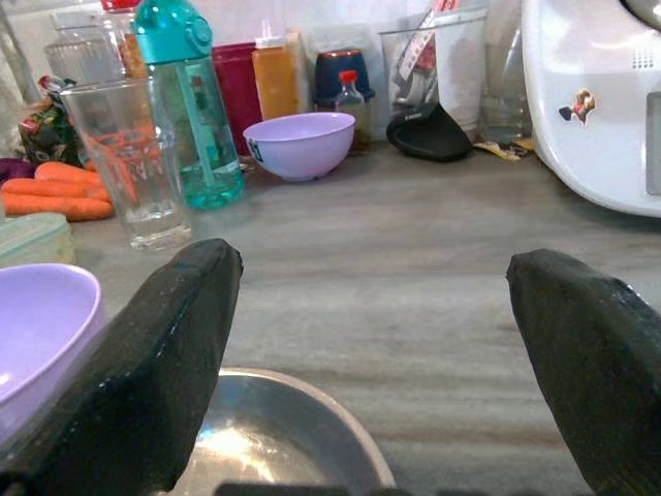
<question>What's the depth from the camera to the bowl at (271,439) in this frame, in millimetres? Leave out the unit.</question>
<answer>162</answer>
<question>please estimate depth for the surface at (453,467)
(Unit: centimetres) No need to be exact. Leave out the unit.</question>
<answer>16</answer>
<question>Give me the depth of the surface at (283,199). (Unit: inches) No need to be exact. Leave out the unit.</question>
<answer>18</answer>
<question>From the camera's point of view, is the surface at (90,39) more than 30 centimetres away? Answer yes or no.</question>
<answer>yes</answer>
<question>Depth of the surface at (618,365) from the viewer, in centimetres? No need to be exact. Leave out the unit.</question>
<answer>6</answer>
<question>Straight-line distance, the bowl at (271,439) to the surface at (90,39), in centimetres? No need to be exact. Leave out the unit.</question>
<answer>70</answer>
